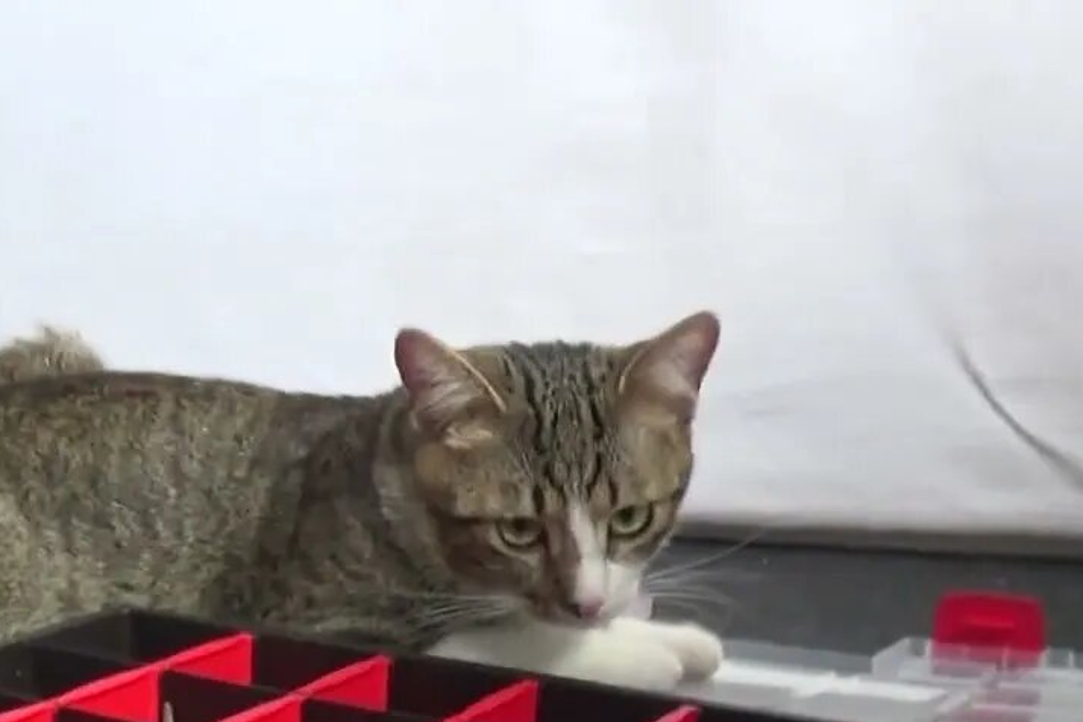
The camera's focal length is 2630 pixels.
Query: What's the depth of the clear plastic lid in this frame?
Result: roughly 91.1 centimeters
